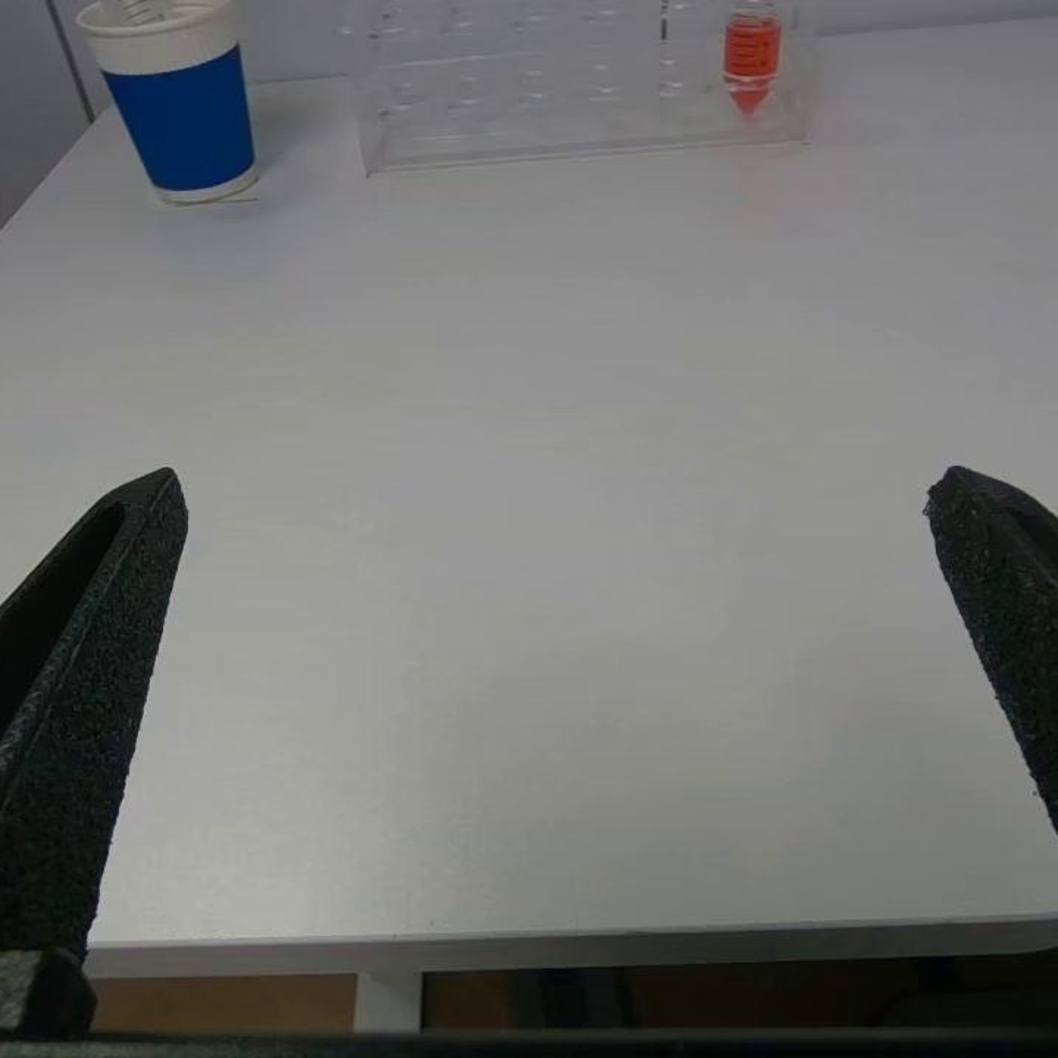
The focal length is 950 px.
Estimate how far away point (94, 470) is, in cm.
35.0
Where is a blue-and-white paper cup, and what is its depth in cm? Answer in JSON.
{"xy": [172, 60], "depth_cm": 46.8}
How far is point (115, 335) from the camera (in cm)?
42.4
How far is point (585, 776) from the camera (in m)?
0.24
